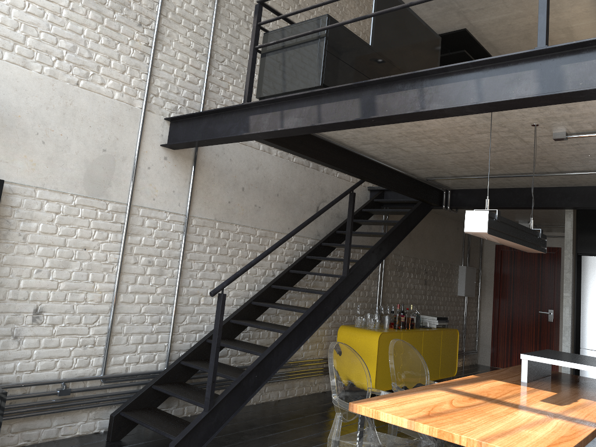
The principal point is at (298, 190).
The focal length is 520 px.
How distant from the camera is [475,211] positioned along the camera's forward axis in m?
2.66

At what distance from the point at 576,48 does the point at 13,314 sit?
144 inches

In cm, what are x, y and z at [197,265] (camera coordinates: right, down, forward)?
(-90, 67, 459)

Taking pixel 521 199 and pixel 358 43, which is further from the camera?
pixel 521 199

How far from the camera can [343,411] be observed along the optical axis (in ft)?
9.56

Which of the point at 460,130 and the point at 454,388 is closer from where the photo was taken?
the point at 454,388

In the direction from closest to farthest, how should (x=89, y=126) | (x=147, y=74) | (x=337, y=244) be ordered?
1. (x=89, y=126)
2. (x=147, y=74)
3. (x=337, y=244)

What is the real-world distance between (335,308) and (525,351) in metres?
6.03

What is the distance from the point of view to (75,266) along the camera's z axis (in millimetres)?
3749

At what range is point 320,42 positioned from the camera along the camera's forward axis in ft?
11.4

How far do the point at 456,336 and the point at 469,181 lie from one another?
9.07 feet

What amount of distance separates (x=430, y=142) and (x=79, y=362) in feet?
10.4

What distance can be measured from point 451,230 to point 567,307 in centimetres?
289

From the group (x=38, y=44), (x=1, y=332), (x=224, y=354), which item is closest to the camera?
(x=1, y=332)

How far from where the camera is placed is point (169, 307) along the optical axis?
4362 millimetres

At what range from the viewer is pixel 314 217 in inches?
173

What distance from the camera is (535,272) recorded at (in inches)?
362

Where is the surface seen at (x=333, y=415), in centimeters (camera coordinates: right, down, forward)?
(34, 219, 501)

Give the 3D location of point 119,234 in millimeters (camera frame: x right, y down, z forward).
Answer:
(-1395, 351, 4028)

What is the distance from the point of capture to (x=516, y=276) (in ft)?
30.8

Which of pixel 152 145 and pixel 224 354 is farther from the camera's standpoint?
pixel 224 354

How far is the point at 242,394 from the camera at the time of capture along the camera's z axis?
373 centimetres

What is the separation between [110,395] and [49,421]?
0.45m
